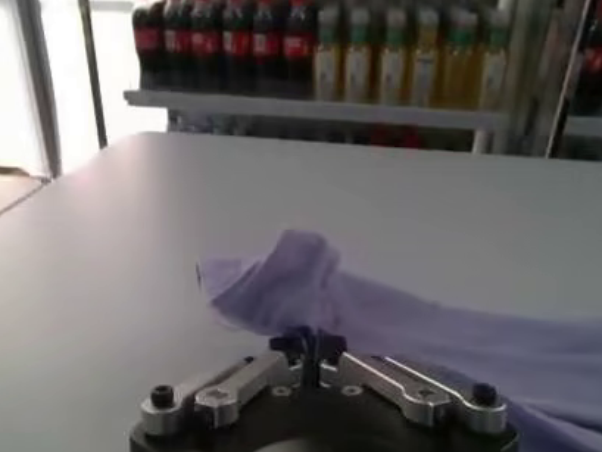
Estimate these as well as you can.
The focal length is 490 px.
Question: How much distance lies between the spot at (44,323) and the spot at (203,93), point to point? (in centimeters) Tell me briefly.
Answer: About 90.8 cm.

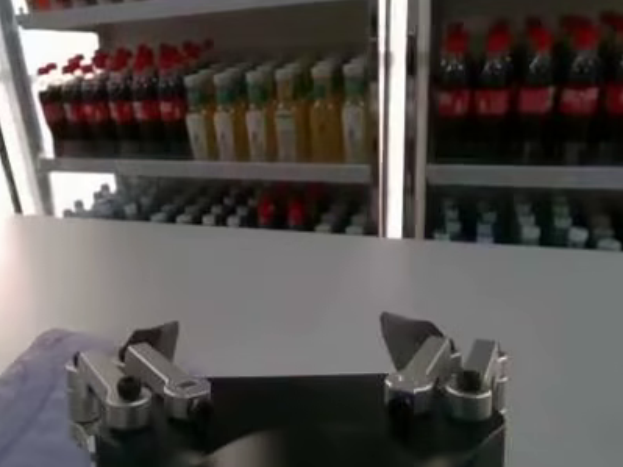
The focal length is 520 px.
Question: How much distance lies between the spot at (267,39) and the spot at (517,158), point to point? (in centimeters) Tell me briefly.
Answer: About 72.3 cm.

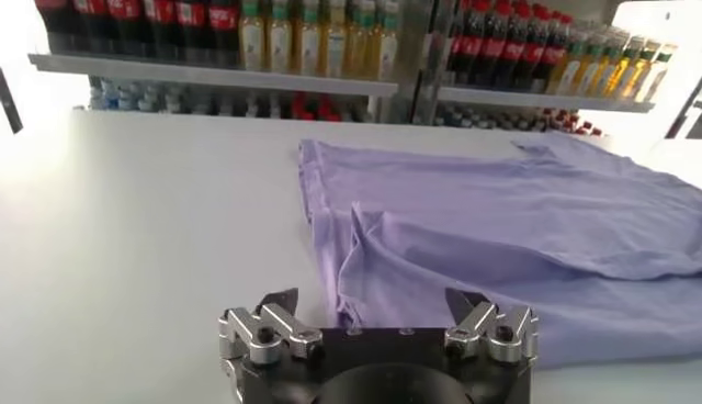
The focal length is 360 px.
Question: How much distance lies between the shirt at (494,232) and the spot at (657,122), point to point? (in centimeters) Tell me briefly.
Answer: About 167.2 cm.

